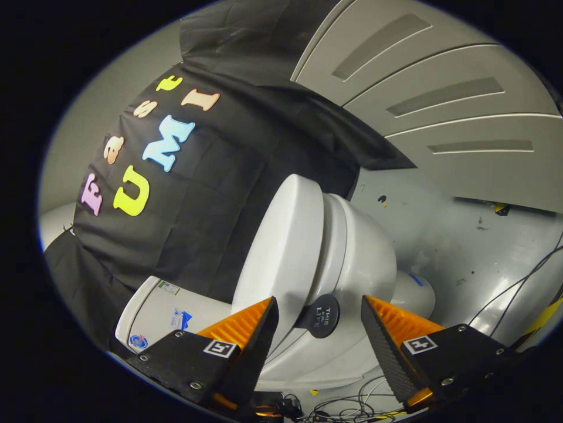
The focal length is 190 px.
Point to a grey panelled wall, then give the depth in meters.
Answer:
[456, 117], 0.143 meters

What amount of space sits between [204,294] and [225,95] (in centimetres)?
148.0

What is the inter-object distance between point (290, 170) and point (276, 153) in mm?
150

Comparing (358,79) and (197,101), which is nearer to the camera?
(358,79)

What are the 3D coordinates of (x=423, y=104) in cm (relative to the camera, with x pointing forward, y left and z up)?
(17.1, -19.4, 18.7)

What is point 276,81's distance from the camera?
711mm

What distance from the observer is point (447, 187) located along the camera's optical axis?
34.6 centimetres

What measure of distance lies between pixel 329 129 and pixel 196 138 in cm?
80.6

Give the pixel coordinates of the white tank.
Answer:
[161,317]

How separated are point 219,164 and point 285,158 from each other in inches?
16.08

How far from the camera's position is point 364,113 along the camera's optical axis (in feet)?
0.946

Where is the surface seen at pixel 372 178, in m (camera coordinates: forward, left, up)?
(1.004, -0.528, 0.230)

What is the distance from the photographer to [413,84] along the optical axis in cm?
14.7

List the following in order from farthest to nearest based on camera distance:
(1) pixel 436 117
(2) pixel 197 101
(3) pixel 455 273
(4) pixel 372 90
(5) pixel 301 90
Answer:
(2) pixel 197 101 → (5) pixel 301 90 → (3) pixel 455 273 → (4) pixel 372 90 → (1) pixel 436 117

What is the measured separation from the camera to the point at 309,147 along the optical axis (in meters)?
1.132

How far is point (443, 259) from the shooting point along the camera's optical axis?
404mm

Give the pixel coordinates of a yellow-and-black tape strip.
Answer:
(556,299)

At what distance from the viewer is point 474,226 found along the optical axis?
0.332 m

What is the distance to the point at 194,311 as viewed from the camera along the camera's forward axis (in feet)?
1.428

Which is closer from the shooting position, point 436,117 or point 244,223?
point 436,117
